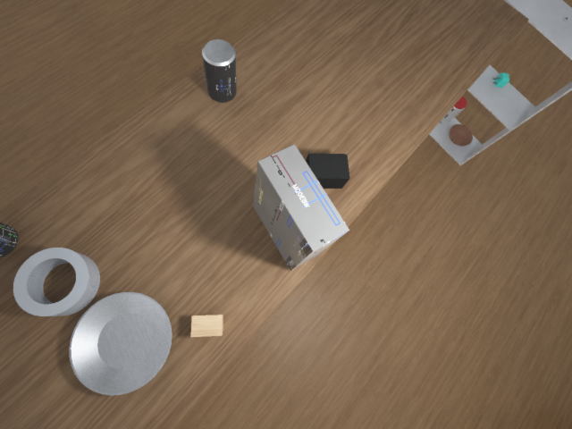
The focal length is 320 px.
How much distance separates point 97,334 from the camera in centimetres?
55.6

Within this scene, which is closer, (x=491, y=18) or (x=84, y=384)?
(x=84, y=384)

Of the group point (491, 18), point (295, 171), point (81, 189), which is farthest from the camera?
point (491, 18)

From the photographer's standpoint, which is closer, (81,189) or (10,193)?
(81,189)

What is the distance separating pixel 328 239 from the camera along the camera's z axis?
452 mm

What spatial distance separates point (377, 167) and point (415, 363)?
887 millimetres

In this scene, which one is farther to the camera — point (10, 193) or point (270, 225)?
point (10, 193)

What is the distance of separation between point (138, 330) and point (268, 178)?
36.7 cm

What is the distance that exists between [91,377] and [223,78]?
1.965ft

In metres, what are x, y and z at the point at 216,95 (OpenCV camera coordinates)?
(-0.154, -0.265, 0.707)

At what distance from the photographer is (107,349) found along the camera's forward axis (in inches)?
21.76

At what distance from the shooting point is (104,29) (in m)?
1.490

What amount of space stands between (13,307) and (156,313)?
0.806 ft

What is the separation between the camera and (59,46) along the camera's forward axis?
1.433 meters

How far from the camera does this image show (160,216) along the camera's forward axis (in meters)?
0.637

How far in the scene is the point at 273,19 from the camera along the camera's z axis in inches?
32.72

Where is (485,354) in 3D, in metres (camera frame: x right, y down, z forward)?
(0.801, 0.561, 1.273)

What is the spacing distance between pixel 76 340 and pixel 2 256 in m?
0.211

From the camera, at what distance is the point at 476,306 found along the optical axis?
132.9 centimetres

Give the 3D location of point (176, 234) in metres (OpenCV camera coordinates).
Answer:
(-0.218, 0.040, 0.631)

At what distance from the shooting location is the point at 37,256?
541 millimetres

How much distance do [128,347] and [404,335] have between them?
3.434ft

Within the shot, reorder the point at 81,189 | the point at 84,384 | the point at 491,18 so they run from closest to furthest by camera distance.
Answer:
the point at 84,384 < the point at 81,189 < the point at 491,18
